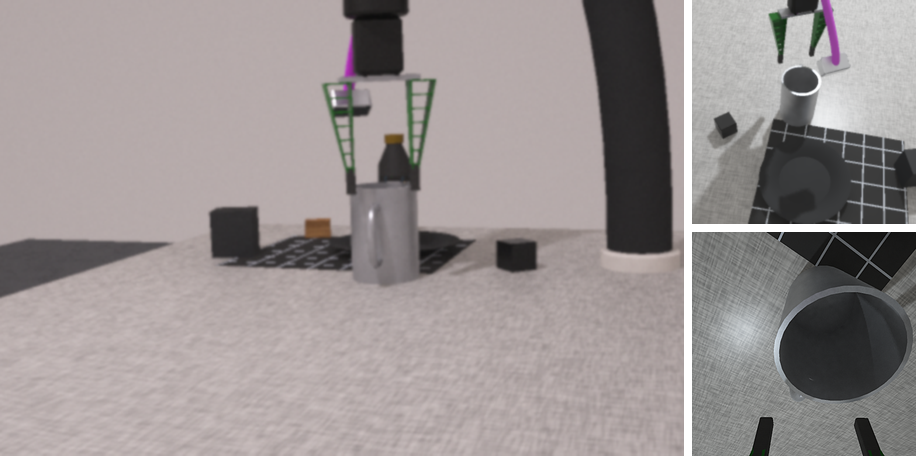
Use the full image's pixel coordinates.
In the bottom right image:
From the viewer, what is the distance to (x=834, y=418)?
0.292 m

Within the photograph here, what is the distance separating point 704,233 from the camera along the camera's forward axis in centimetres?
15.9

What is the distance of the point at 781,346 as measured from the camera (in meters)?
0.109

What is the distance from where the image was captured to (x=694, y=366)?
9.17 inches

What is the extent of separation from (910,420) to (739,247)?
0.360 metres

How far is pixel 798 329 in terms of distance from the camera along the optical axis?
19.3 cm

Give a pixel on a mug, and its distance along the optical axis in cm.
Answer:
[840, 338], 18.6 cm

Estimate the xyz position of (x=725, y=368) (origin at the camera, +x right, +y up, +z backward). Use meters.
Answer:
(-0.109, -0.034, -0.236)

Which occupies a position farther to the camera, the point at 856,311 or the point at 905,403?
the point at 905,403

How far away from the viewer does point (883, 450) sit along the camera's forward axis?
34.2cm

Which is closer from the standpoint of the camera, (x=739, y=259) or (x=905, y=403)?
(x=739, y=259)

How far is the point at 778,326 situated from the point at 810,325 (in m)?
0.040

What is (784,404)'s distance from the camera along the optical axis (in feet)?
0.897

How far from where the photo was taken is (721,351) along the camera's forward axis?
223 mm

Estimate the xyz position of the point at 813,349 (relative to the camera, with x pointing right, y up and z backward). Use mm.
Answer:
(9, -5, -172)

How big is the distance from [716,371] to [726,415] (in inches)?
3.69

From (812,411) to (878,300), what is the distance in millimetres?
226
